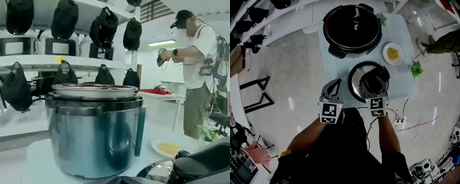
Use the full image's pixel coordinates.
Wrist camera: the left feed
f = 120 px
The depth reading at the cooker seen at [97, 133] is 20 centimetres.
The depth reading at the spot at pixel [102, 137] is 21 centimetres.
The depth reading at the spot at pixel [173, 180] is 15 centimetres.
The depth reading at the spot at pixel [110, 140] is 21 centimetres.
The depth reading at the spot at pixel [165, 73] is 417 centimetres.
